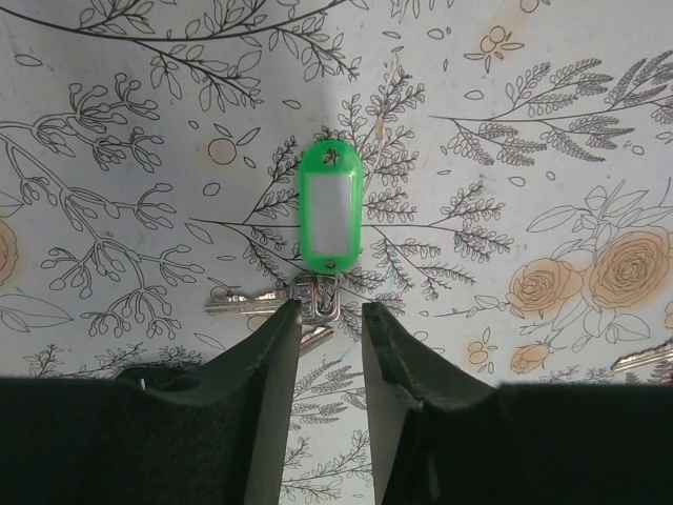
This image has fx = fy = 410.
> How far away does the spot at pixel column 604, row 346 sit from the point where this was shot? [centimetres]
19.4 centimetres
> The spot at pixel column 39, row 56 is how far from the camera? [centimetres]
11.8 centimetres
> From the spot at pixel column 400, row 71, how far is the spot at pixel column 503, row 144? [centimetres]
4.6 centimetres
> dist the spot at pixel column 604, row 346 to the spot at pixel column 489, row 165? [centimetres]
11.4 centimetres
